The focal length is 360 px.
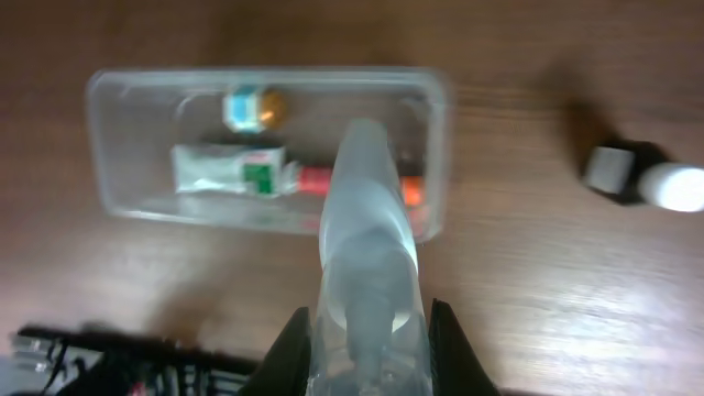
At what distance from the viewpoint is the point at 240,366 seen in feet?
1.565

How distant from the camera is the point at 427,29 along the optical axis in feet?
1.116

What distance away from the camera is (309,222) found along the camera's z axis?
0.410 metres

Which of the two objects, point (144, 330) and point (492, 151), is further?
point (144, 330)

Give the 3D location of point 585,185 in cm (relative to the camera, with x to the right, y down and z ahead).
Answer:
(22.5, -1.1, 33.7)

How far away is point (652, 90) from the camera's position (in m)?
0.309

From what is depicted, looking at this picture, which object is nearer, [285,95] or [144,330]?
[285,95]

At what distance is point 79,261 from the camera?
1.648 ft

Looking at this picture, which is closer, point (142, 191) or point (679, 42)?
point (679, 42)

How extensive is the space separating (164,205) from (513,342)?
0.443 meters

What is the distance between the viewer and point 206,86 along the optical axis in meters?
0.397

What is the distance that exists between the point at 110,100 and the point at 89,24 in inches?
3.50

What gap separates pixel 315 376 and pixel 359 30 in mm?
350

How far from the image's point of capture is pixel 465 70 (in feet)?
1.116

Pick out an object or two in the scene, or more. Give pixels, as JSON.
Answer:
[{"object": "pale bottle", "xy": [363, 242]}]

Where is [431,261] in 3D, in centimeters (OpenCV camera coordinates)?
(9.0, 7.0, 38.7)

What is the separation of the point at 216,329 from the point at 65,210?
268 mm

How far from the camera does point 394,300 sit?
8.4 centimetres
